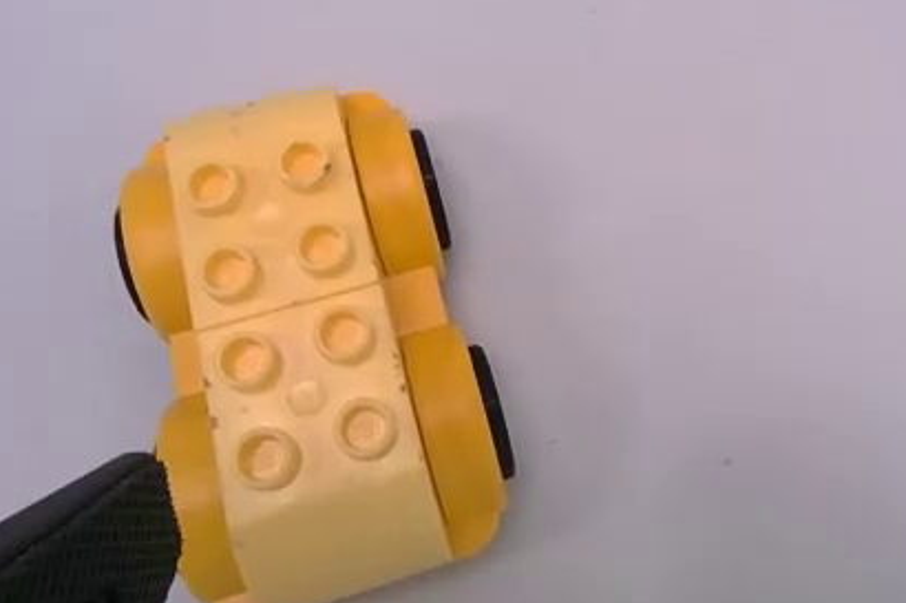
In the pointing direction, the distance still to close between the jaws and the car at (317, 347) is 5 centimetres.
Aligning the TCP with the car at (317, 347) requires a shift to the left.
